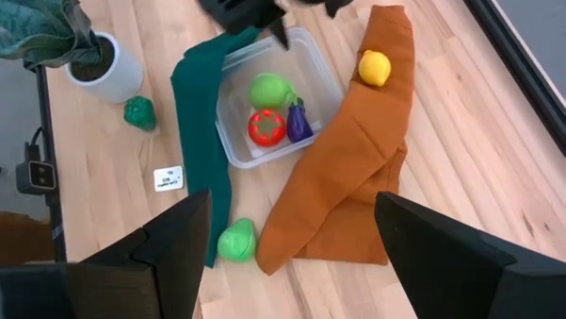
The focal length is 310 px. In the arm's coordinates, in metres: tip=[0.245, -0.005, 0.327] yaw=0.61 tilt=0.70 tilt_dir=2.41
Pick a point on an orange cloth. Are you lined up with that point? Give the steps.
Orange cloth: at (319, 226)
Spot straight below the gripper: (316, 239)
Error right in the image ≈ 0.006 m
Error up in the image ≈ 0.018 m
Image right, in the arm's axes = (cos(yaw), sin(yaw)) = (cos(0.61), sin(0.61)) = (0.820, 0.573)
Image up, in the arm's axes = (-sin(yaw), cos(yaw)) = (-0.573, 0.820)
Move = error right × image right + error up × image up = 0.006 × (0.820, 0.573) + 0.018 × (-0.573, 0.820) = (-0.005, 0.018) m
Target = tip + move = (0.245, -0.005) + (-0.005, 0.018) = (0.240, 0.013) m
Length of the move = √((-0.005)² + 0.018²) = 0.019 m
Lined up (within 0.02 m)? 0.019 < 0.02, so yes
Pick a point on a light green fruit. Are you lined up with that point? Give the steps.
Light green fruit: at (271, 93)
Spot straight below the gripper: (316, 239)
Error right in the image ≈ -0.052 m
Error up in the image ≈ 0.202 m
Image right, in the arm's axes = (cos(yaw), sin(yaw)) = (cos(0.61), sin(0.61)) = (0.820, 0.573)
Image up, in the arm's axes = (-sin(yaw), cos(yaw)) = (-0.573, 0.820)
Move = error right × image right + error up × image up = -0.052 × (0.820, 0.573) + 0.202 × (-0.573, 0.820) = (-0.158, 0.136) m
Target = tip + move = (0.245, -0.005) + (-0.158, 0.136) = (0.087, 0.131) m
Length of the move = √((-0.158)² + 0.136²) = 0.208 m
Lined up (within 0.02 m)? 0.208 ≥ 0.02, so no
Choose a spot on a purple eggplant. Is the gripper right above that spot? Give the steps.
Purple eggplant: at (299, 128)
Spot straight below the gripper: (316, 239)
Error right in the image ≈ -0.015 m
Error up in the image ≈ 0.151 m
Image right, in the arm's axes = (cos(yaw), sin(yaw)) = (cos(0.61), sin(0.61)) = (0.820, 0.573)
Image up, in the arm's axes = (-sin(yaw), cos(yaw)) = (-0.573, 0.820)
Move = error right × image right + error up × image up = -0.015 × (0.820, 0.573) + 0.151 × (-0.573, 0.820) = (-0.099, 0.115) m
Target = tip + move = (0.245, -0.005) + (-0.099, 0.115) = (0.146, 0.110) m
Length of the move = √((-0.099)² + 0.115²) = 0.152 m
Lined up (within 0.02 m)? 0.152 ≥ 0.02, so no
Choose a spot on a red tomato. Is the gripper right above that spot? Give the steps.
Red tomato: at (267, 122)
Spot straight below the gripper: (316, 239)
Error right in the image ≈ -0.057 m
Error up in the image ≈ 0.157 m
Image right, in the arm's axes = (cos(yaw), sin(yaw)) = (cos(0.61), sin(0.61)) = (0.820, 0.573)
Image up, in the arm's axes = (-sin(yaw), cos(yaw)) = (-0.573, 0.820)
Move = error right × image right + error up × image up = -0.057 × (0.820, 0.573) + 0.157 × (-0.573, 0.820) = (-0.137, 0.096) m
Target = tip + move = (0.245, -0.005) + (-0.137, 0.096) = (0.108, 0.091) m
Length of the move = √((-0.137)² + 0.096²) = 0.167 m
Lined up (within 0.02 m)? 0.167 ≥ 0.02, so no
